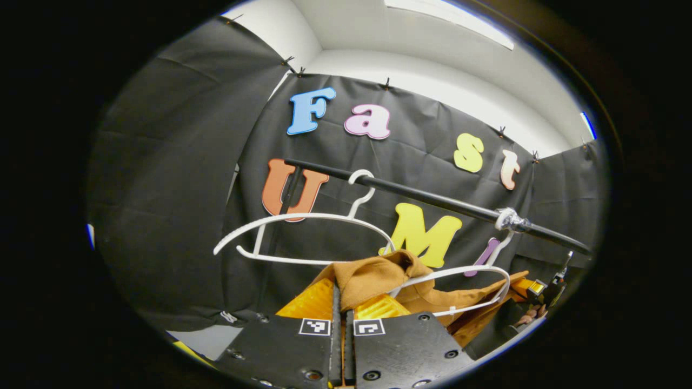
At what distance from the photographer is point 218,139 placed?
55.4cm

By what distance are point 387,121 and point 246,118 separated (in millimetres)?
684

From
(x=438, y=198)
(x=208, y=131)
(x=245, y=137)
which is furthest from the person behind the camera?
(x=245, y=137)

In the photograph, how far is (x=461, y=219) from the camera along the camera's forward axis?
23.98 inches

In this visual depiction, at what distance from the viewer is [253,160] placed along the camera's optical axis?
71.2cm

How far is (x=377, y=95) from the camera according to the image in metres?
0.74

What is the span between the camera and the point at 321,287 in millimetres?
101

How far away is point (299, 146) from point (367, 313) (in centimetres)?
77.0

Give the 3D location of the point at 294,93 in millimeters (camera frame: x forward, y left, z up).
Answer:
(754, 281, 644)

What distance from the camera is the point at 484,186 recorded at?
603 mm

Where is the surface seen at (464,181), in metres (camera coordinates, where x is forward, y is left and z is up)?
(0.633, -0.534, 0.078)

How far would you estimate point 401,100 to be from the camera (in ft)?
2.40

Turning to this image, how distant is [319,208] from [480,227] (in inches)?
28.85

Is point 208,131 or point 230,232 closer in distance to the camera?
point 208,131

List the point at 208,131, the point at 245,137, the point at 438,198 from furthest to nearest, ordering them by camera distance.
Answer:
the point at 245,137 → the point at 208,131 → the point at 438,198

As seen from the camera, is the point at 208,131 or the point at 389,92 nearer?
the point at 208,131

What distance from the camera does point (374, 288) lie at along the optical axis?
0.302ft

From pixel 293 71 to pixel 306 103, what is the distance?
40.6 centimetres

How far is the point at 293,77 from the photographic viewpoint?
762 millimetres

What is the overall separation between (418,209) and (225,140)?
0.90 metres

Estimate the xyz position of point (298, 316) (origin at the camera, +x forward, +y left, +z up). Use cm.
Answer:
(6.6, 2.4, -7.1)

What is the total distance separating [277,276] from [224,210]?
0.42 m
